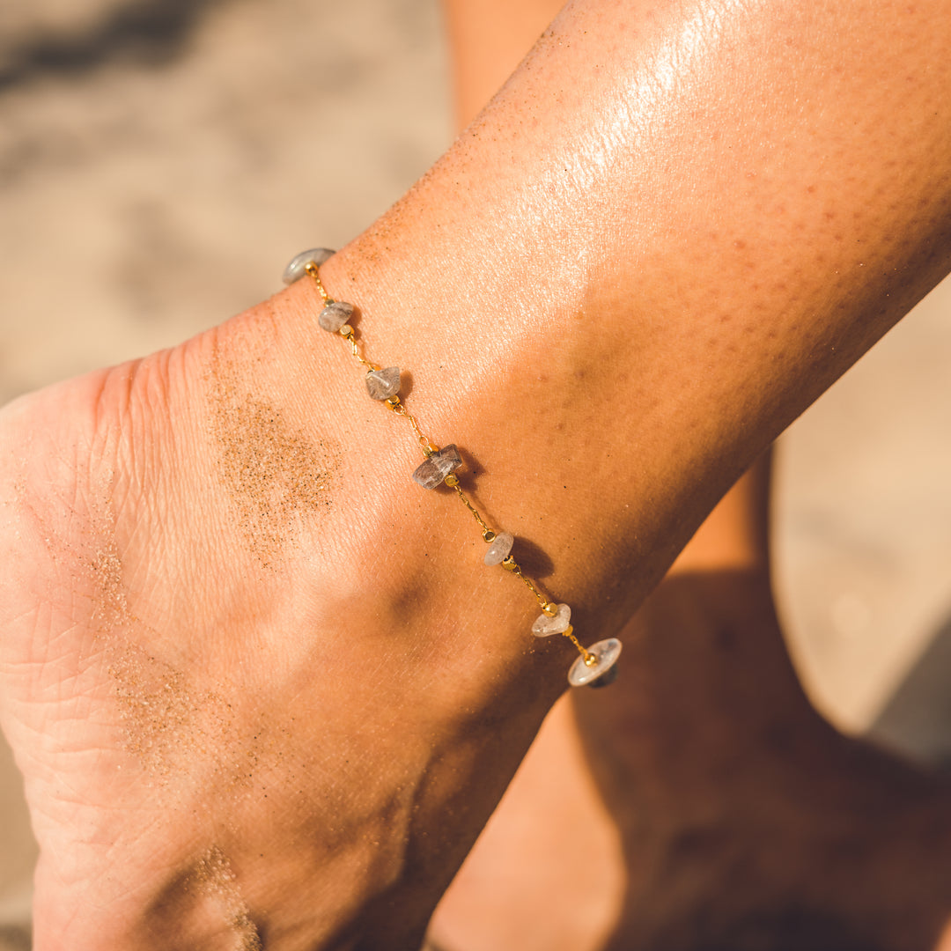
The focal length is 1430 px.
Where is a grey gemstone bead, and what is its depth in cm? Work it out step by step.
Pixel: (599, 665)
Opposite edges: (571, 684), (620, 642)
Size in the image = √((620 - 571)² + (684 - 642)²) = 65 px
True size ≈ 1.0 cm
Distance from the camera = focal length × true size / size in the image = 1430 × 1.0 / 65 = 22.0 cm
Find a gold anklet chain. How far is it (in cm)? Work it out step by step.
Pixel: (444, 473)
Opposite edges: (296, 260), (604, 681)
Size in the image = √((604 - 296)² + (681 - 260)²) = 522 px
True size ≈ 8.0 cm
Distance from the camera = focal length × true size / size in the image = 1430 × 8.0 / 522 = 21.9 cm
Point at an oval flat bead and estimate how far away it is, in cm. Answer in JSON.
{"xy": [304, 261], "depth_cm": 23.0}
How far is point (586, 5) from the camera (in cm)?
21.5
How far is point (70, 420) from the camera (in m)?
0.224
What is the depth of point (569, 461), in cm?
21.7
